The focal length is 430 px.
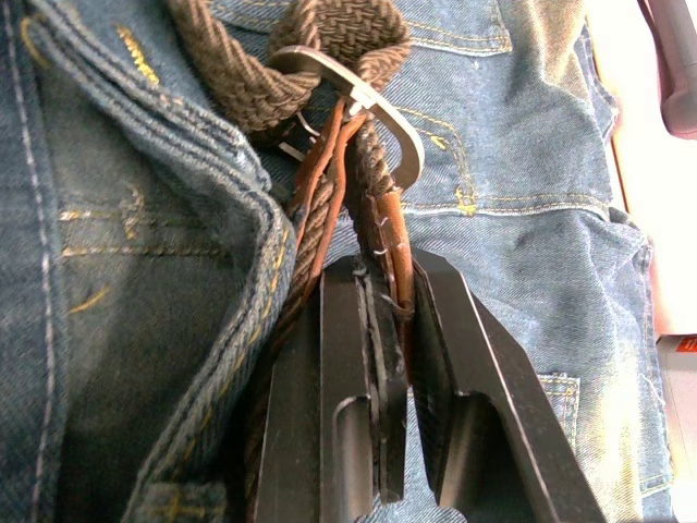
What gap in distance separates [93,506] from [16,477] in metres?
0.013

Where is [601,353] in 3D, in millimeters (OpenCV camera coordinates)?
(127, 50, 213)

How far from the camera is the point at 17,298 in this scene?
0.073 meters

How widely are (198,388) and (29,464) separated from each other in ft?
0.113

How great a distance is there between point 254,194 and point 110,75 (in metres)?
0.030

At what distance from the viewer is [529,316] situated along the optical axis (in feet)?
0.655

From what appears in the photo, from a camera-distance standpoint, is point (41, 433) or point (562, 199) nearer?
point (41, 433)

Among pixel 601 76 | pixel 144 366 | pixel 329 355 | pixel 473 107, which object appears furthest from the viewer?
pixel 601 76

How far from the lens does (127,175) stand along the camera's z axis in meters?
0.086

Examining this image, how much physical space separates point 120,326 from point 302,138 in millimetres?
60

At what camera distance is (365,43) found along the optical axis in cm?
11.4

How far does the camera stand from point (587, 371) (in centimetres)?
21.0

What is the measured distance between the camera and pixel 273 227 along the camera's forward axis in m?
0.071

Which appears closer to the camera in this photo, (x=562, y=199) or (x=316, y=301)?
(x=316, y=301)

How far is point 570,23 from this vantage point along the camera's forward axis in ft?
0.785

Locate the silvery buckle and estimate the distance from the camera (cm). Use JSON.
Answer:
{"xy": [358, 102], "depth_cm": 8.8}

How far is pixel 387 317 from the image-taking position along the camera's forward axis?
0.070 meters

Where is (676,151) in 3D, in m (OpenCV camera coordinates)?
(0.307, -0.096, 0.396)
